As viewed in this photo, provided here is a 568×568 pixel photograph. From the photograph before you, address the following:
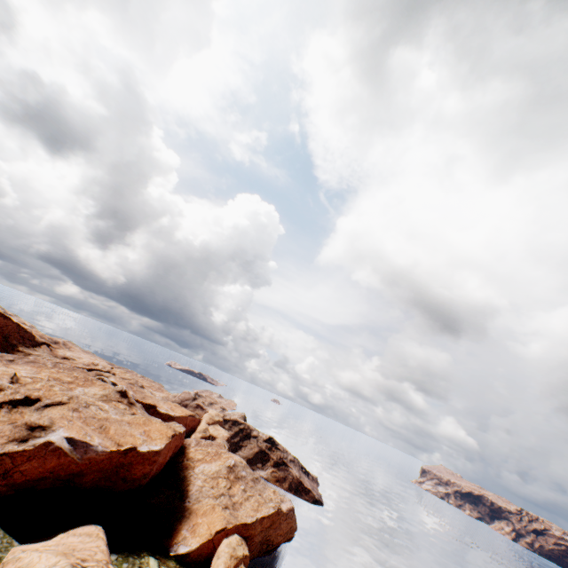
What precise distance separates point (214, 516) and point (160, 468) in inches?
468

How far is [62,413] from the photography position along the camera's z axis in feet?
120

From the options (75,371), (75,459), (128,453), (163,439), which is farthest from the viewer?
(75,371)

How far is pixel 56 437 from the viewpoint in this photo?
97.8ft

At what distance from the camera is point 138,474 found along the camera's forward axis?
3972 cm

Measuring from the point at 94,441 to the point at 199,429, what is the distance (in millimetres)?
43212

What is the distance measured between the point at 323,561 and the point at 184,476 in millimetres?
29957

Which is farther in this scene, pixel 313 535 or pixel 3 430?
pixel 313 535

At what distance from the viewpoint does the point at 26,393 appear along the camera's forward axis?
3728 centimetres

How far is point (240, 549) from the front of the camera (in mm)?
37438

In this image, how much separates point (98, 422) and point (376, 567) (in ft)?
203

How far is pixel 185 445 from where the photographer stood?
61938 mm

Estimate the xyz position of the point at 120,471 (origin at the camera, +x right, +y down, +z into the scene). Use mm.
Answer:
(-21873, 25074, 37938)

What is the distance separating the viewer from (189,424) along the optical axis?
7444 cm

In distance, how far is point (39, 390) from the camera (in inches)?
1550

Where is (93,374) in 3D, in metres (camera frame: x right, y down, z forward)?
(-43.40, 20.74, 64.75)

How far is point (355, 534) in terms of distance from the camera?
226 feet

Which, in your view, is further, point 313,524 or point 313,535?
point 313,524

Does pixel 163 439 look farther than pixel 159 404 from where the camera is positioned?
No

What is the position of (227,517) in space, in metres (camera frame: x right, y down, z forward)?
(-8.15, 33.81, 41.06)

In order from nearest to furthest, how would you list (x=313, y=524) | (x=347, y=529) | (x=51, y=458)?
(x=51, y=458), (x=313, y=524), (x=347, y=529)

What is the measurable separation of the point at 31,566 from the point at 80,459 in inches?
467

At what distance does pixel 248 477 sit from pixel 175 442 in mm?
17360
